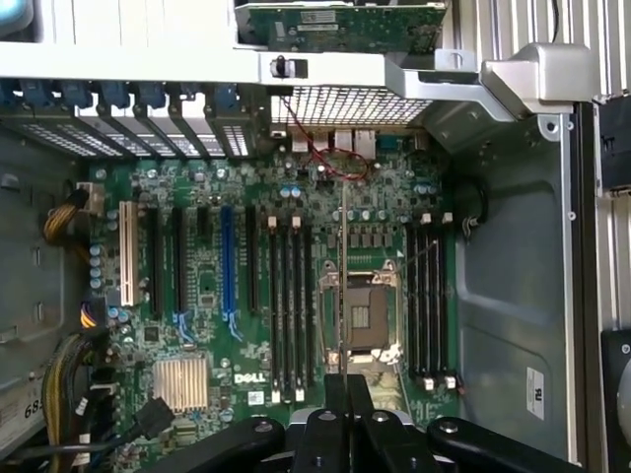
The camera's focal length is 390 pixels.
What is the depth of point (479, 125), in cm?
25.1
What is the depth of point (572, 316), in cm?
21.2
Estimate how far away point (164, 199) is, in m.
0.335
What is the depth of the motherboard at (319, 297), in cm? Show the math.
Real span ~ 30.7 cm
Endpoints: (107, 317), (453, 285)
Span in the image = sqrt((453 - 107)**2 + (317 - 285)**2) = 347 px
Depth = focal length * real span / span in the image = 390 * 30.7 / 347 = 34.5 cm
